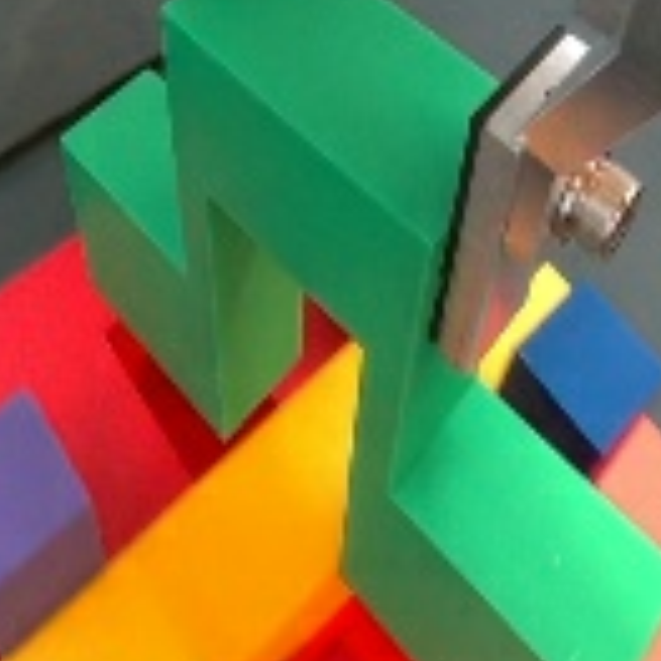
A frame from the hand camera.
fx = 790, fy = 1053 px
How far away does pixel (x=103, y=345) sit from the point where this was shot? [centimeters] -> Close to 25.9 cm.
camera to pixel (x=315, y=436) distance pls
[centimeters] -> Its depth is about 22.2 cm.
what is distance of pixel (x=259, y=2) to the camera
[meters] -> Roughly 0.151 m from the viewpoint.
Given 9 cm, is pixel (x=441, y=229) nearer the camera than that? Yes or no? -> No.
